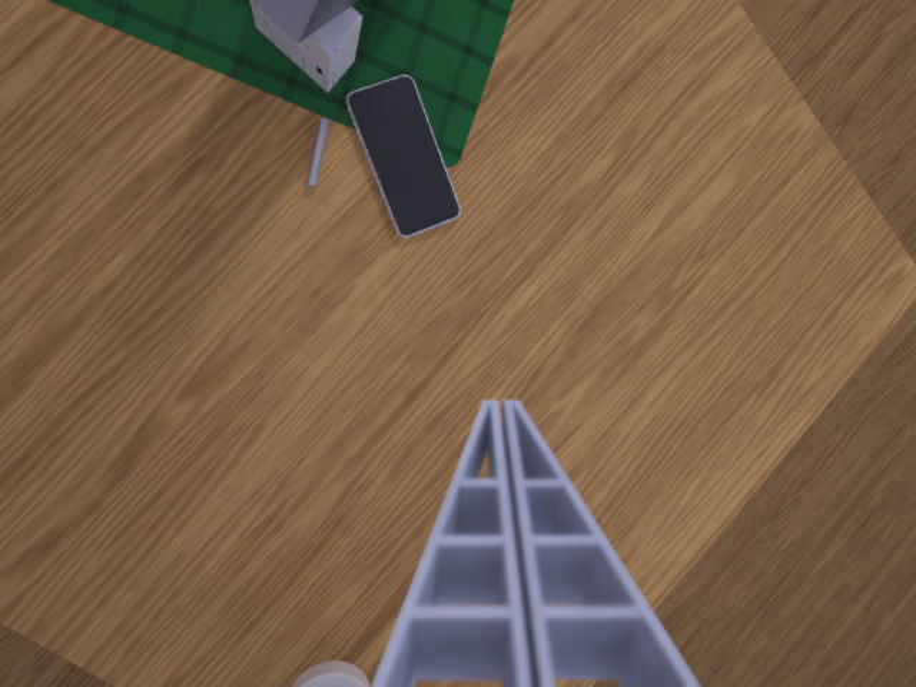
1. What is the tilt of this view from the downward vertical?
roughly 16°
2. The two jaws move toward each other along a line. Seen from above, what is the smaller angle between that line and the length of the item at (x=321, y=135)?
roughly 77°
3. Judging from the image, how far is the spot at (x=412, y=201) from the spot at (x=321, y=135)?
roughly 10.3 centimeters
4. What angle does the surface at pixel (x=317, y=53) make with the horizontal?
roughly 89°
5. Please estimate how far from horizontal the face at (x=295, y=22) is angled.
roughly 53°
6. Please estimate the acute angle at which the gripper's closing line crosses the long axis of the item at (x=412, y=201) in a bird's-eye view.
roughly 68°
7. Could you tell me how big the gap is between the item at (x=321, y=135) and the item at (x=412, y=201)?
roughly 2.0 centimeters
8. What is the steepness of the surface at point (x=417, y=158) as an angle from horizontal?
roughly 0°
